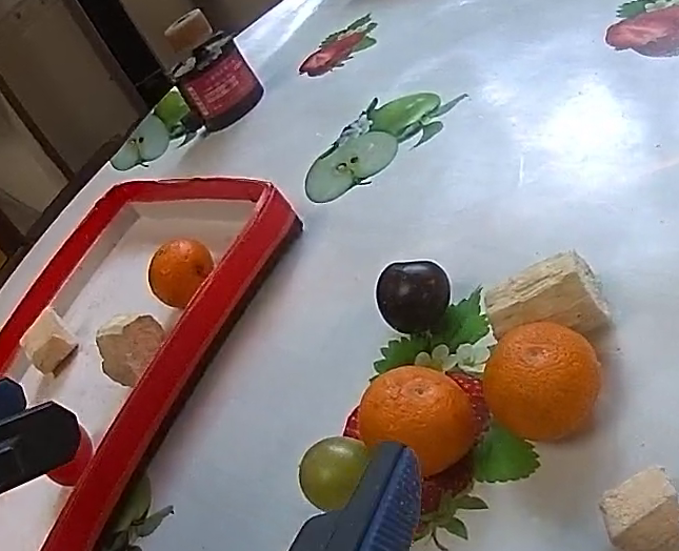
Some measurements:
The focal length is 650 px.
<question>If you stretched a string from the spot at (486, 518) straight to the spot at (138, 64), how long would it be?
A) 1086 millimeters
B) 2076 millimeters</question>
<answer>B)</answer>
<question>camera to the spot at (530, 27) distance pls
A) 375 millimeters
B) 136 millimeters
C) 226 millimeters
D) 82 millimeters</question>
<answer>A)</answer>
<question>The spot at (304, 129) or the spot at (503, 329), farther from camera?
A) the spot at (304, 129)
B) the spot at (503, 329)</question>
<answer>A)</answer>
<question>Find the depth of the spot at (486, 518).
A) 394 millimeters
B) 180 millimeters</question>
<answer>B)</answer>
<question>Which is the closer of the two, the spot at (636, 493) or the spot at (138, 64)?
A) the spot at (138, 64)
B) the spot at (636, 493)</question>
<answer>B)</answer>
